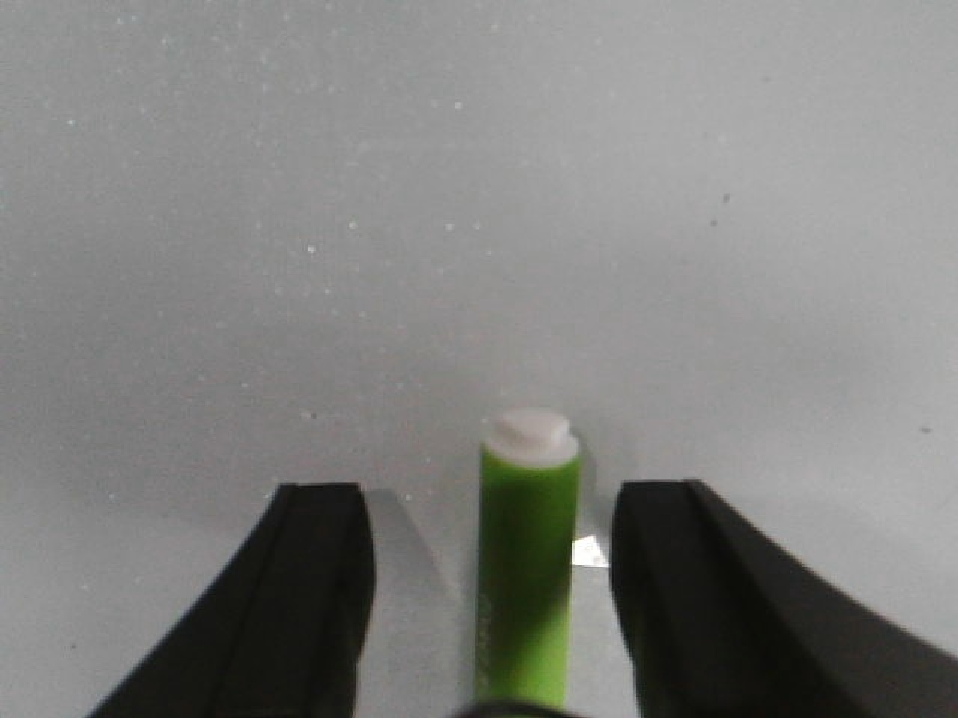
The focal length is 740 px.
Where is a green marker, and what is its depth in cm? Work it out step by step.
Location: (530, 449)
Edges: (480, 554), (569, 558)
Size in the image = √((569 - 480)² + (558 - 554)²) = 89 px
True size ≈ 1.4 cm
Depth = focal length · true size / size in the image = 740 · 1.4 / 89 = 11.6 cm
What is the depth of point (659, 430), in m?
0.13
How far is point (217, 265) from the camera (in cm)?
11.9
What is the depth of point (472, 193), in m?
0.12
